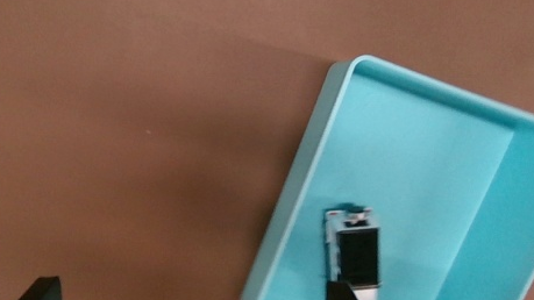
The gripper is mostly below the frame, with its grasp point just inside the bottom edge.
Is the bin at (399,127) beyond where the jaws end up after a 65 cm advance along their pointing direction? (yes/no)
no
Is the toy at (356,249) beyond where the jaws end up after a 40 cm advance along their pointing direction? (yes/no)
no
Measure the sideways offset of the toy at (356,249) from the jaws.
14.6 cm right to line up with the toy at (356,249).
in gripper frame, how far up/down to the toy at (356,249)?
The up/down offset of the toy at (356,249) from the tool axis, in gripper coordinates, is 9.8 cm down.
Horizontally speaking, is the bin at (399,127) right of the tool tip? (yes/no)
yes
